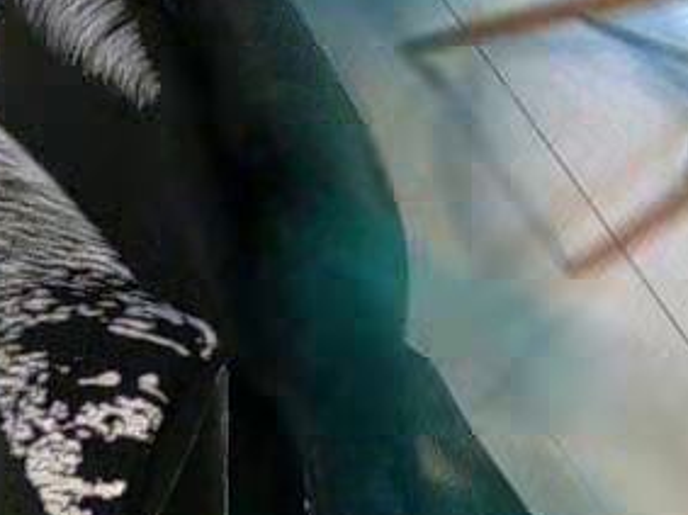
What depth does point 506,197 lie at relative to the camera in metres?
1.18

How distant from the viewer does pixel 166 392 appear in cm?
11.8

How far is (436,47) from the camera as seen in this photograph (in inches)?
45.13

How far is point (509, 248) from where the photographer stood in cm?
117.4

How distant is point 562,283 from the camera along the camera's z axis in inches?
47.48

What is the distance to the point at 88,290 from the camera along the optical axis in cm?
13.3

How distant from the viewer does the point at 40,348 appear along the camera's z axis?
0.446 feet
